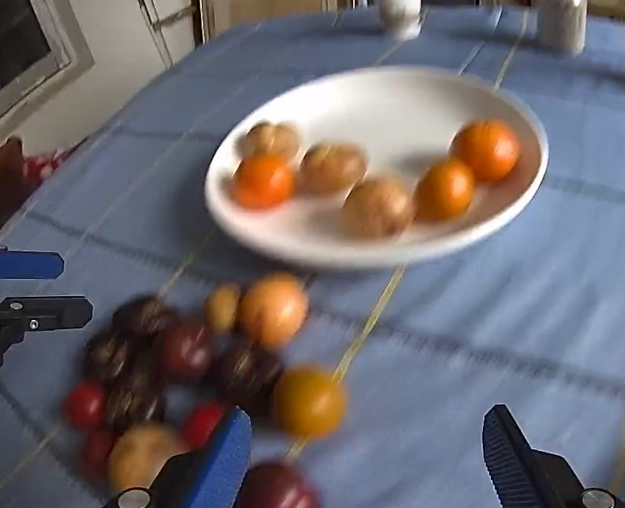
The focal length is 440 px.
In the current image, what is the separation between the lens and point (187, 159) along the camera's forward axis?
452mm

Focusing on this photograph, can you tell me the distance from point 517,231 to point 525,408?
0.129m

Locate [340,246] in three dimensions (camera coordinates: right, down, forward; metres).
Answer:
(0.018, -0.005, 0.290)

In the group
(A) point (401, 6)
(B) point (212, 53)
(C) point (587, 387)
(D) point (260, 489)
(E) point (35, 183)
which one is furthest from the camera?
(E) point (35, 183)

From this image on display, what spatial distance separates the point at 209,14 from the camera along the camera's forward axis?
1536mm

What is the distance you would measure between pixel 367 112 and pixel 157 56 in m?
1.446

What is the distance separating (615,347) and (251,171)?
261mm

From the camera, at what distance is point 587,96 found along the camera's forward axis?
14.96 inches

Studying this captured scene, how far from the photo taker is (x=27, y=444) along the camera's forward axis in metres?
0.241

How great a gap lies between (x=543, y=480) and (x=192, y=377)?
7.90 inches

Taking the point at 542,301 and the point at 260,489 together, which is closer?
the point at 260,489

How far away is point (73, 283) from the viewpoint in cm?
35.9

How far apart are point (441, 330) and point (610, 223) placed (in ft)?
0.499

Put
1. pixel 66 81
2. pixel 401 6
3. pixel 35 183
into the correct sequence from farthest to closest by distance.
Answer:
pixel 66 81 → pixel 35 183 → pixel 401 6

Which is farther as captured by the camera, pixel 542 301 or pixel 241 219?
pixel 241 219

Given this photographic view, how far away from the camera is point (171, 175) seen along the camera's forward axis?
1.437 ft

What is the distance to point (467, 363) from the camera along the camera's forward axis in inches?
8.61

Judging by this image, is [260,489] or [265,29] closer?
[260,489]

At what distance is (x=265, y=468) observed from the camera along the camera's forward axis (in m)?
0.175

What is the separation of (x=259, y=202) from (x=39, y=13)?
57.38 inches

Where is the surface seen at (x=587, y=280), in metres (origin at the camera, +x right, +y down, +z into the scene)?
(0.167, 0.013, 0.233)

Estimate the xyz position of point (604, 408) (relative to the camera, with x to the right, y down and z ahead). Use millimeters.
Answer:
(145, 75, 177)

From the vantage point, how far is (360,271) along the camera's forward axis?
0.284m
